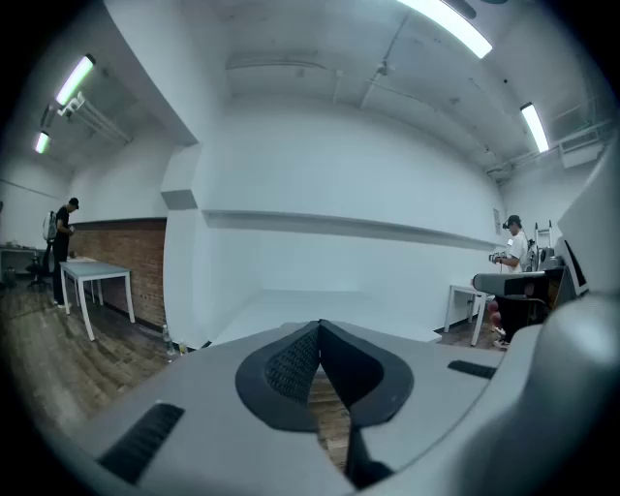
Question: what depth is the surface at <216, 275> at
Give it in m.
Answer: 1.315 m.

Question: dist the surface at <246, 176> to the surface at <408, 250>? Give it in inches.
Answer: 76.0 in.

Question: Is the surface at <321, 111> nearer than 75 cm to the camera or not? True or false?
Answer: False.

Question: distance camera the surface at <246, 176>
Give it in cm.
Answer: 124.9 cm.

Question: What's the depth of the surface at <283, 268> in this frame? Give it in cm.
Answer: 139.9 cm.

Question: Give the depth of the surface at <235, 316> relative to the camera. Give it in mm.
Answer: 1321 mm.

